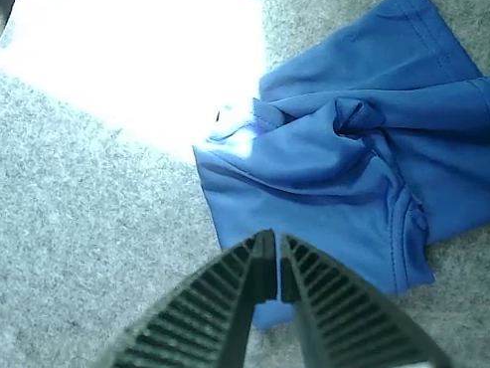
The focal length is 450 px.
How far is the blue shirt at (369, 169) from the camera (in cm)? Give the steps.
True size ~ 15.6 cm
Opposite edges: (294, 57), (426, 254)
Size in the image = sqrt((426 - 294)**2 + (254 - 57)**2) = 237 px
Distance from the camera = focal length * true size / size in the image = 450 * 15.6 / 237 = 29.6 cm
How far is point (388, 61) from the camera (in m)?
0.30
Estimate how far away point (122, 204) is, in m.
0.33
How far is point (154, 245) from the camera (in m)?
0.32
